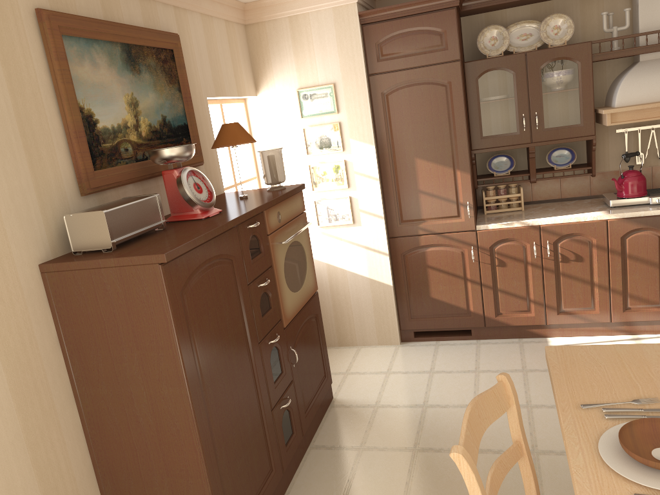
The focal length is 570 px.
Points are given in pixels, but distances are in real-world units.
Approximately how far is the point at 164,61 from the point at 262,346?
149 centimetres

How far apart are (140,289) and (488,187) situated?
115 inches

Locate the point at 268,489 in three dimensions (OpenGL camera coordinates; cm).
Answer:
(-27, -106, -251)

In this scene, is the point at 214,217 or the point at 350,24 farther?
the point at 350,24

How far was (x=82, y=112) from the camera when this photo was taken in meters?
2.24

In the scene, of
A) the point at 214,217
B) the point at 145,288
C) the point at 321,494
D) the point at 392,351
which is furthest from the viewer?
the point at 392,351

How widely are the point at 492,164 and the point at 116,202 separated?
2861 mm

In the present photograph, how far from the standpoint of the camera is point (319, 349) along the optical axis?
3.35m

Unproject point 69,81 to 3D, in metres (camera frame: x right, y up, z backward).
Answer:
(-0.98, 0.62, -2.15)

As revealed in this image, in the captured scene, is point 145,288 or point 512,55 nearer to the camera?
point 145,288

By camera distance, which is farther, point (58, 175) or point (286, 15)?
point (286, 15)

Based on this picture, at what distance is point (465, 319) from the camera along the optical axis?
13.3 ft

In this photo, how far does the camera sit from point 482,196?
4219mm

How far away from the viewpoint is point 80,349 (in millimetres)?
2036

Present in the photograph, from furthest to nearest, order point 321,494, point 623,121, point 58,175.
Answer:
1. point 623,121
2. point 321,494
3. point 58,175

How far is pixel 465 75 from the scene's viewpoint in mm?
3914

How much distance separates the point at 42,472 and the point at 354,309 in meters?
2.57

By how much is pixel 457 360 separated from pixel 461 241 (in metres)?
0.80

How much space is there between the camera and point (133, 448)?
209cm

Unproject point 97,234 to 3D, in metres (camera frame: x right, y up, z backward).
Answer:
(-0.82, 0.05, -2.02)

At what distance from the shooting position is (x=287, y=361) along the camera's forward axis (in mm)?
2842

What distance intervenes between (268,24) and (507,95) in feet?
5.53

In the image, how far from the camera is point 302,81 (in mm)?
3879
